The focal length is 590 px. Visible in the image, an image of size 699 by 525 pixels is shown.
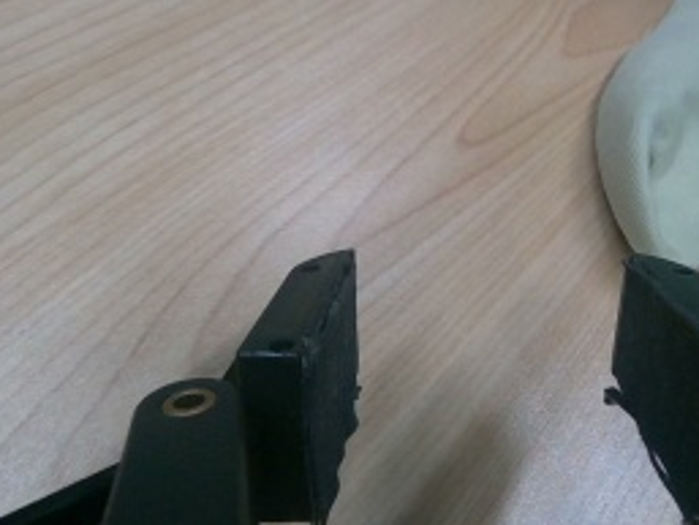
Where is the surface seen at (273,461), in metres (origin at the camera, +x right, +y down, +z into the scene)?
(-0.009, 0.025, 0.074)

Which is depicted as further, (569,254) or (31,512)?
(569,254)

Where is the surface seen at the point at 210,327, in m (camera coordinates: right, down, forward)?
(-0.027, 0.013, 0.122)

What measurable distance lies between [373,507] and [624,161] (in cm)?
10.7

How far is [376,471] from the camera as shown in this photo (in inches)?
4.34

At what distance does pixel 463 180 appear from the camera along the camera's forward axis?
15.0 centimetres

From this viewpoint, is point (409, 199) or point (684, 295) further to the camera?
point (409, 199)

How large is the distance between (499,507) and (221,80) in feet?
0.40

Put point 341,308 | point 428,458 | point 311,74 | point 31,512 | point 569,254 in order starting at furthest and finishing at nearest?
point 311,74
point 569,254
point 428,458
point 341,308
point 31,512

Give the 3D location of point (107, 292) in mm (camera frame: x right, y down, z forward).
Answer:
(-47, 6, 124)

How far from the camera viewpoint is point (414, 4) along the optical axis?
0.18 meters

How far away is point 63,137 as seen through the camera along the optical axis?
14.2 centimetres

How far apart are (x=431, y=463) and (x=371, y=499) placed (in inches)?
0.52

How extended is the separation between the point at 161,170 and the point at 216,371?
5.1 cm

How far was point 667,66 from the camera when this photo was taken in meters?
0.17

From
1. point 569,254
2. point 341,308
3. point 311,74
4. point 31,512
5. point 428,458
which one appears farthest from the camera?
point 311,74

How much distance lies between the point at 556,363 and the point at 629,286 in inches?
1.60

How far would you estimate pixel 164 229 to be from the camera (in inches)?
5.22

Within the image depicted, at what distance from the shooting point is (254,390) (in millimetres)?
73

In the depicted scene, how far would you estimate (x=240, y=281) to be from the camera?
0.420 feet

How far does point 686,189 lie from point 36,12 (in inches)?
6.99

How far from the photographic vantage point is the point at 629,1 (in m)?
0.20

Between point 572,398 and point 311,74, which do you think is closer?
point 572,398
